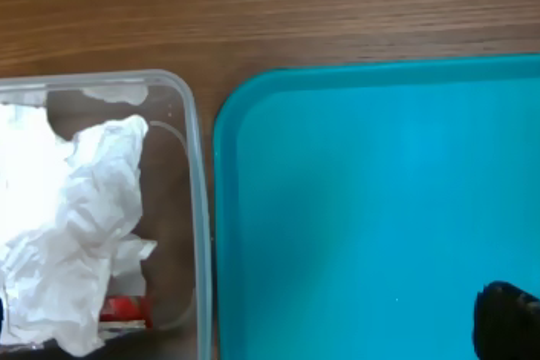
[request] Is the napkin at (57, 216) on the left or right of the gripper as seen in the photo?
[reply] I'm going with left.
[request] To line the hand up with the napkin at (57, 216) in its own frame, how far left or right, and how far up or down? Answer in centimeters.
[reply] Go 11.9 centimeters left and 12.3 centimeters down.
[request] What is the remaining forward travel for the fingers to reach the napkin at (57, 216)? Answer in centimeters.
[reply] Approx. 19.3 centimeters.
